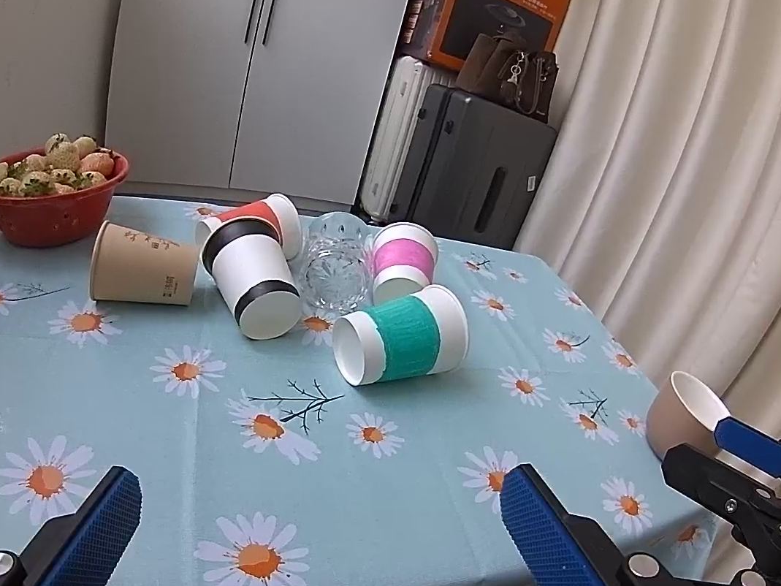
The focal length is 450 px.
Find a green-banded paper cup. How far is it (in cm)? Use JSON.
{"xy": [408, 336], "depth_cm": 33.0}
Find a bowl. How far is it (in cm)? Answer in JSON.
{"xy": [27, 221], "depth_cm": 36.5}
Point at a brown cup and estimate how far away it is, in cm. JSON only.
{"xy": [132, 267], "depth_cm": 33.5}
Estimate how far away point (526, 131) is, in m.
1.139
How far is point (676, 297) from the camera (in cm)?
82.7
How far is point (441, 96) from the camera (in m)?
1.188
